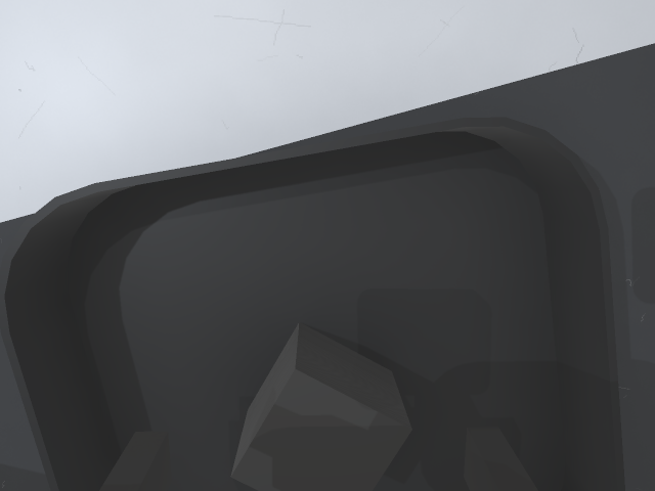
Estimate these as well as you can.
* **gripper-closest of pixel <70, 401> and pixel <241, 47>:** pixel <70, 401>
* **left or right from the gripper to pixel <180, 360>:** left
